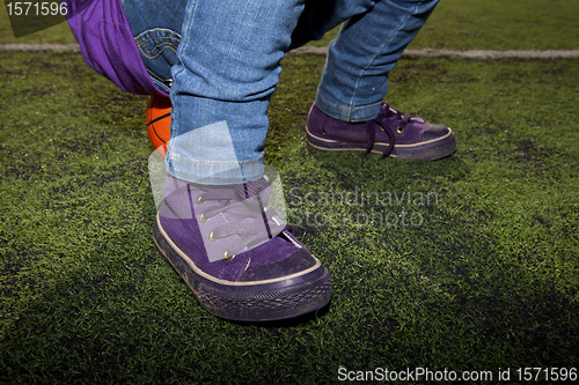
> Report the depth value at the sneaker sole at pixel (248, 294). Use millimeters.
390mm.
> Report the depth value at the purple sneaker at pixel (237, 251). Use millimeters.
411mm.
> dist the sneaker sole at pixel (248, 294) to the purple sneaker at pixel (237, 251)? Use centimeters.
4.0cm.
